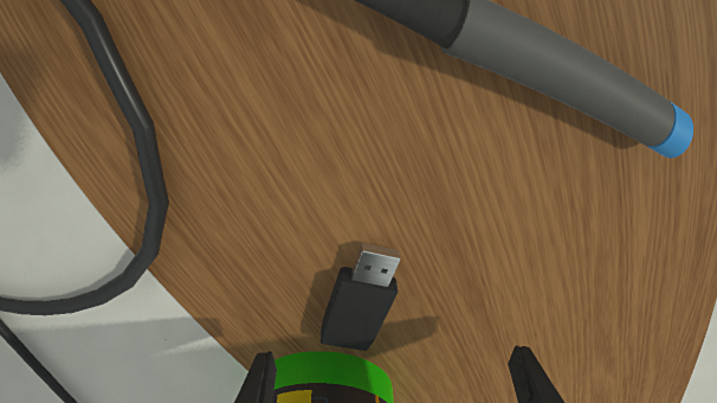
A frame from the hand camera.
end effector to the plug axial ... 13 mm
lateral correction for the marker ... Right: 25 mm
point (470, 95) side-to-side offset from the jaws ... Right: 18 mm
